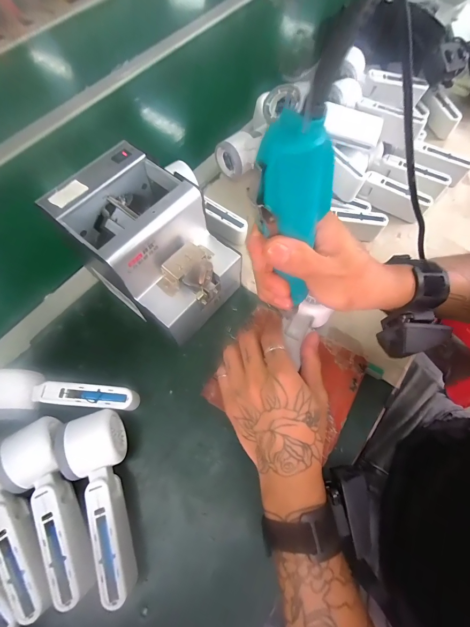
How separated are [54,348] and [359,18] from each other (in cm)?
69.2

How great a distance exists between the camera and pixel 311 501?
0.250 meters

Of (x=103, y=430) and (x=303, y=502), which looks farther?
(x=103, y=430)

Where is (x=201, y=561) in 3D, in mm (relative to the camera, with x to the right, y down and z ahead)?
(-34, 245, 296)

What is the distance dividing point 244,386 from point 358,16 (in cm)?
62.3

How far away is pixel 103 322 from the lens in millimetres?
396

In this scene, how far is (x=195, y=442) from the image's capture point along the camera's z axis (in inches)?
13.44

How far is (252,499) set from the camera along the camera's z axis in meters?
0.319

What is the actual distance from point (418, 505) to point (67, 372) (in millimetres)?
468

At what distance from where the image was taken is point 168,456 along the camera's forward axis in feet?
1.101

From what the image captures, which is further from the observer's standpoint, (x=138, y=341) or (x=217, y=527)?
(x=138, y=341)

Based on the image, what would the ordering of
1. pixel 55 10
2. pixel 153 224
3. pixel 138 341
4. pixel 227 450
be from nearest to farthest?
pixel 153 224, pixel 227 450, pixel 138 341, pixel 55 10

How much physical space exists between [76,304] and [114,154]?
0.195 metres

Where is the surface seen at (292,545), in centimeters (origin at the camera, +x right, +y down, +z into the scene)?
(4.7, 18.8, 24.3)

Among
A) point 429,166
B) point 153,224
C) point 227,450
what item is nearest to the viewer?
point 153,224

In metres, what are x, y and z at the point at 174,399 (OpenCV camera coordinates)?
(-0.073, 0.104, 0.362)

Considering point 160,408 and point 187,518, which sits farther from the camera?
point 160,408

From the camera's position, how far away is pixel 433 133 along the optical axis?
524 millimetres

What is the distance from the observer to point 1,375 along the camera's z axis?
32.0cm

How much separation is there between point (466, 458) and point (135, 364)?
442 millimetres

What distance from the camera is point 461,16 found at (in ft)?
1.928

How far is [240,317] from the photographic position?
0.409m
